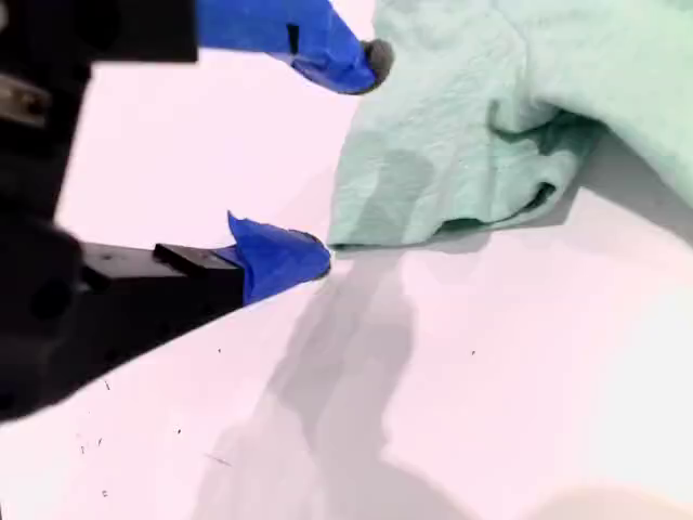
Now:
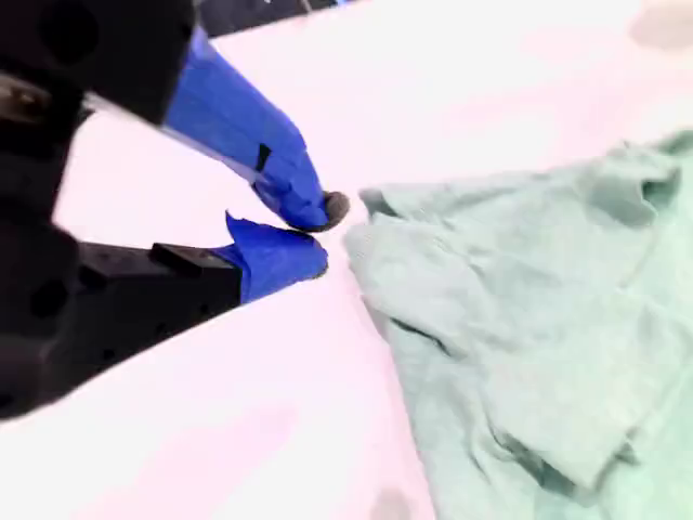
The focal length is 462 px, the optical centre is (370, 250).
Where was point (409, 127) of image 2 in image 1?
out of view
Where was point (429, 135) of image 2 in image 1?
out of view
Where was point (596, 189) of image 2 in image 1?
out of view
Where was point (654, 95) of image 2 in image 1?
out of view
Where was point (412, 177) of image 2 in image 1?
out of view
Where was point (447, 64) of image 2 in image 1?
out of view
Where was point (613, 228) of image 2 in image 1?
out of view
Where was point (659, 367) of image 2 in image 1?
out of view
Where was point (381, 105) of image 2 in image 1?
out of view
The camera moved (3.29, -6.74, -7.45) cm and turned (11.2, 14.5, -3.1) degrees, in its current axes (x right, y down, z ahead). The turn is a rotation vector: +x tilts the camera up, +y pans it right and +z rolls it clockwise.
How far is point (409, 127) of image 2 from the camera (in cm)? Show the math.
Match in image 1: out of view, so can't triangulate
Depth ~ 31.1 cm
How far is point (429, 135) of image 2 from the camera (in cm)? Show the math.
Match in image 1: out of view, so can't triangulate
Depth ~ 29.5 cm
